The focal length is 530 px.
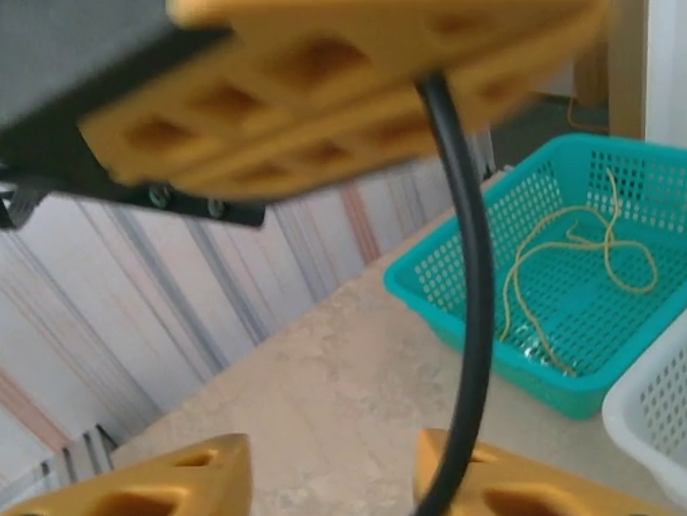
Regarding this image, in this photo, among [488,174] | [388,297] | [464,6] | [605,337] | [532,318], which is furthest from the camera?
[488,174]

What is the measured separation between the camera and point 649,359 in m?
0.412

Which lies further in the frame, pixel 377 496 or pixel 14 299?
pixel 14 299

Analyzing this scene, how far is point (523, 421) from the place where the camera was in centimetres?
52.1

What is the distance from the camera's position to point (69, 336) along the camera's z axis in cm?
64.4

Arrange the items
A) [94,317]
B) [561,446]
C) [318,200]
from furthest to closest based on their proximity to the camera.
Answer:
[318,200] > [94,317] > [561,446]

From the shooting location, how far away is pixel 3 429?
63.6 cm

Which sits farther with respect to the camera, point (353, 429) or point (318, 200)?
point (318, 200)

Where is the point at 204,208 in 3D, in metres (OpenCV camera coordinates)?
(-0.031, -0.011, 0.117)

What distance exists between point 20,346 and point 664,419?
26.33 inches

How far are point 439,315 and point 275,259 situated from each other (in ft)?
1.075

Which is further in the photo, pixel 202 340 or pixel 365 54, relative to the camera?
pixel 202 340

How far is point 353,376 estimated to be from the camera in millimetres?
633

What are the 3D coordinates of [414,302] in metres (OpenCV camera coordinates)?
(0.072, 0.046, 0.545)

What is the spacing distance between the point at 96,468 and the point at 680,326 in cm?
64.9

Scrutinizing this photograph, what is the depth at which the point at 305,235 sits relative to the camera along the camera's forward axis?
0.793 metres

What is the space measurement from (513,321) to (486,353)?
1.921 ft

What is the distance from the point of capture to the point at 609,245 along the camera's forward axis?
0.660 metres

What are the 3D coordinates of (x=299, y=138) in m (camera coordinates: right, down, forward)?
(-0.006, -0.015, 0.068)

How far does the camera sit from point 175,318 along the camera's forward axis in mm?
718

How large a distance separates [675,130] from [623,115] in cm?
6.9

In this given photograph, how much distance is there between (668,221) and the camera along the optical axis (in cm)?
64.2

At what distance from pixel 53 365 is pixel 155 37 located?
0.708 meters
